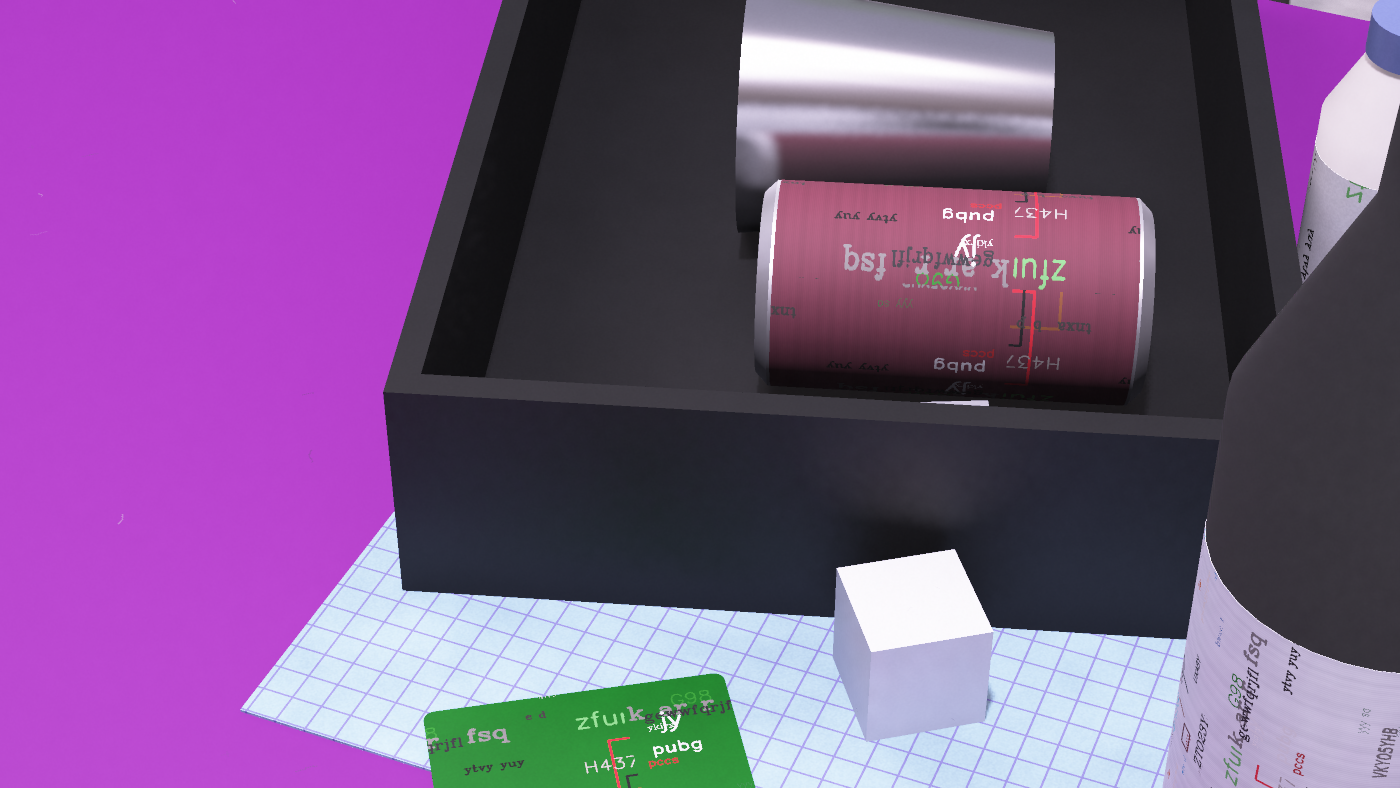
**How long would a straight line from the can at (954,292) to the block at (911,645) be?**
About 137 millimetres, straight-line.

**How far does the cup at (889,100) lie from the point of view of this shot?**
Looks like 842 millimetres.

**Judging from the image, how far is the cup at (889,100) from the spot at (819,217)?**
Around 70 millimetres.

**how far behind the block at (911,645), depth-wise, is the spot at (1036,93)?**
Around 155 millimetres deeper.

